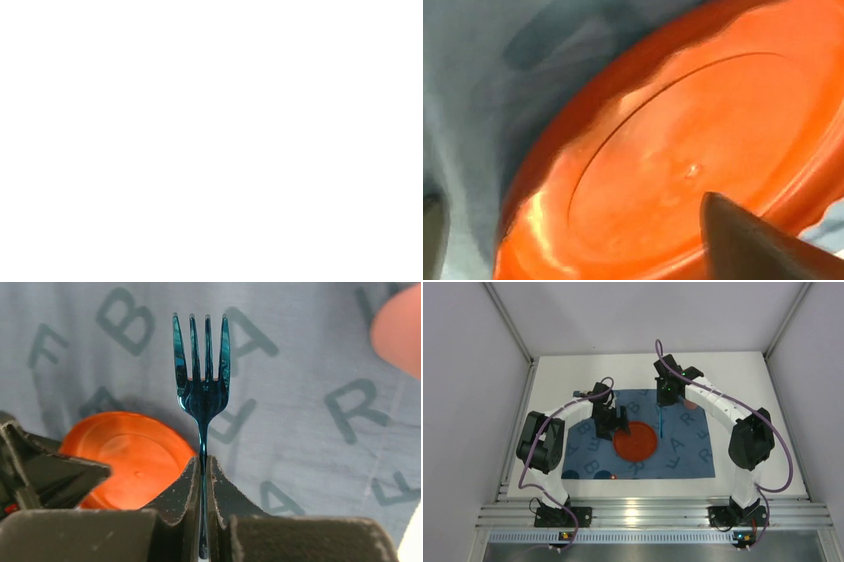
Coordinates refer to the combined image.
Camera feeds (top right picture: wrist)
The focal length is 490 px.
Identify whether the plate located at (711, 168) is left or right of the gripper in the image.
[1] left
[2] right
[2] right
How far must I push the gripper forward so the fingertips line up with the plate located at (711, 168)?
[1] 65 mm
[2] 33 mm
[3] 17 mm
[2] 33 mm
